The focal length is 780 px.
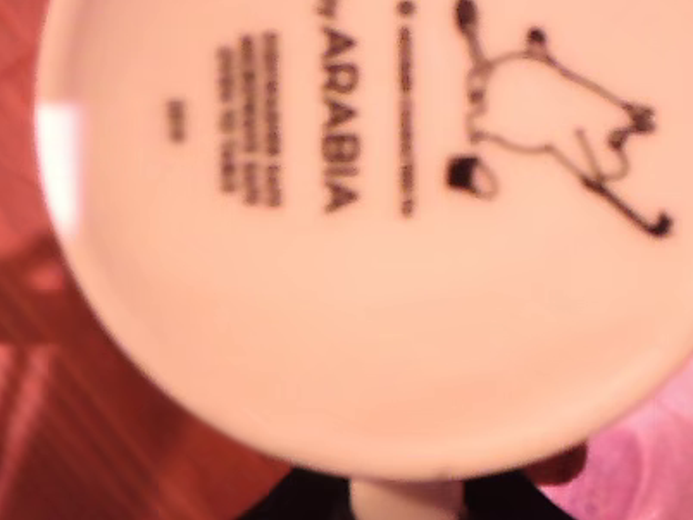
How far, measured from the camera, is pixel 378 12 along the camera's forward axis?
0.249ft

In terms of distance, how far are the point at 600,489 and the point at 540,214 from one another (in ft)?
0.351

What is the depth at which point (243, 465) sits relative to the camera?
168mm

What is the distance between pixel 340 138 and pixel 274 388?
2.5 centimetres

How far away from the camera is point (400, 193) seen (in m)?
0.076

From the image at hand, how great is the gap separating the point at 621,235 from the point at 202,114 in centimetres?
4.2

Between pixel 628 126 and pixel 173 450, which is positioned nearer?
pixel 628 126

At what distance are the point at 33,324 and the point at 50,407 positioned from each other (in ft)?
0.059

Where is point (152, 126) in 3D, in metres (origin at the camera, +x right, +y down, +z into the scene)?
(-0.019, -0.013, 0.077)

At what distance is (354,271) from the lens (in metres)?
0.077

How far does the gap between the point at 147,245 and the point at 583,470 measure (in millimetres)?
118

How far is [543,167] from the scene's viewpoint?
0.075 m

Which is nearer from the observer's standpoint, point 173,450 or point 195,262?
point 195,262

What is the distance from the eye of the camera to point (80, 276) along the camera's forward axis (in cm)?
7.7

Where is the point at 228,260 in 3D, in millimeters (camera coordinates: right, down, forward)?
(-11, 0, 77)

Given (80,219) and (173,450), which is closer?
(80,219)

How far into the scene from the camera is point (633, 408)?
0.247ft

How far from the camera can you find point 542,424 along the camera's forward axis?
7.4 centimetres

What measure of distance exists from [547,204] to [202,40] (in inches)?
1.46

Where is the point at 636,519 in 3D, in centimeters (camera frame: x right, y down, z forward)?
(6.1, 5.5, 16.2)

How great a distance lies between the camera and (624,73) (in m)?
0.074
